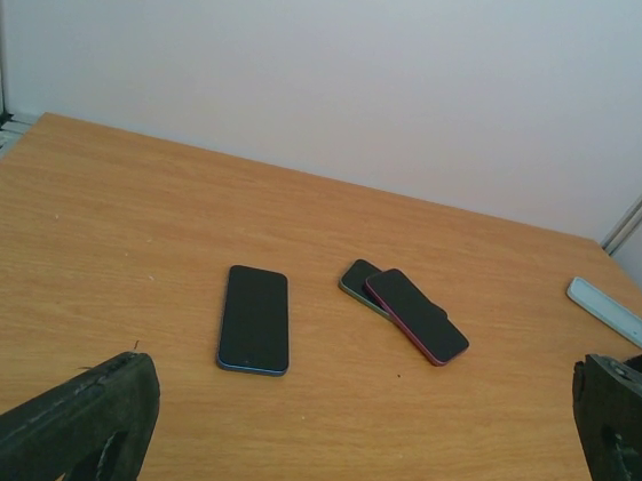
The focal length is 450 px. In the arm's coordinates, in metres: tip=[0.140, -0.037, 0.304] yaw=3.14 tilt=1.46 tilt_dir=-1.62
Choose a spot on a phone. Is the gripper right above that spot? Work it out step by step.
Phone: at (253, 341)
Going straight down, the gripper lands: below the picture
Error right in the picture ≈ -0.009 m
Error up in the picture ≈ 0.255 m
Picture right, in the arm's axes = (cos(yaw), sin(yaw)) = (cos(3.14), sin(3.14)) = (-1.000, 0.002)
Picture up, in the arm's axes = (-sin(yaw), cos(yaw)) = (-0.002, -1.000)
Move = error right * picture right + error up * picture up = -0.009 * (-1.000, 0.002) + 0.255 * (-0.002, -1.000) = (0.008, -0.255) m
New position = tip + move = (0.140, -0.037) + (0.008, -0.255) = (0.148, -0.292) m
Length of the move = sqrt(0.008^2 + (-0.255)^2) = 0.255 m
Lined up (within 0.02 m)? 0.255 >= 0.02, so no
